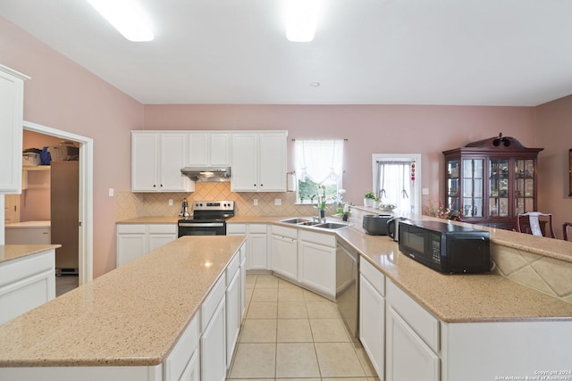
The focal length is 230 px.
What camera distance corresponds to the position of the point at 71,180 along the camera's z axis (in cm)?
322

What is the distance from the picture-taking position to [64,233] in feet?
10.7

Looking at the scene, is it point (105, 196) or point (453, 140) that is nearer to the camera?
point (105, 196)

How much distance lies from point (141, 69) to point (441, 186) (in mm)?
4965

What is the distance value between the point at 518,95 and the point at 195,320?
5.31m

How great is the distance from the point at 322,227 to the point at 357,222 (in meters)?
0.48

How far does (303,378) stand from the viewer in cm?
164

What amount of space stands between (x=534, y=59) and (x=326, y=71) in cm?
240

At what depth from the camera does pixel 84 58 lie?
8.66 ft

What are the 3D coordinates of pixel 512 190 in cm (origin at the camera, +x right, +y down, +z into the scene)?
(369, 0, 373)

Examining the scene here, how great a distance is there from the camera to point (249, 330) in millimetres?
2168

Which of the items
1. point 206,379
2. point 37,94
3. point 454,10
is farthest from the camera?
point 37,94

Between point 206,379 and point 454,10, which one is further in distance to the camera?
point 454,10

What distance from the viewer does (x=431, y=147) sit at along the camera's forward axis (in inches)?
161

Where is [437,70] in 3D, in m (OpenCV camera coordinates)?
(1.91, -1.52, 2.89)

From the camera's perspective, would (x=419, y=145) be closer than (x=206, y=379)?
No

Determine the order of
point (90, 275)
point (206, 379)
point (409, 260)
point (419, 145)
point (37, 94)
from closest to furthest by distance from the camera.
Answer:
point (206, 379) < point (409, 260) < point (37, 94) < point (90, 275) < point (419, 145)

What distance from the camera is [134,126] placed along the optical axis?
12.5ft

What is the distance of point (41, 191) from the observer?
3.74m

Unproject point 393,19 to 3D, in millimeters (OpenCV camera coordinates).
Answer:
(957, -1524, 2037)

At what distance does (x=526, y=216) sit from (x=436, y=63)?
8.94 ft

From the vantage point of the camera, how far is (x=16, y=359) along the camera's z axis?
2.06 feet

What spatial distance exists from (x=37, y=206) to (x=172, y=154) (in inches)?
92.0
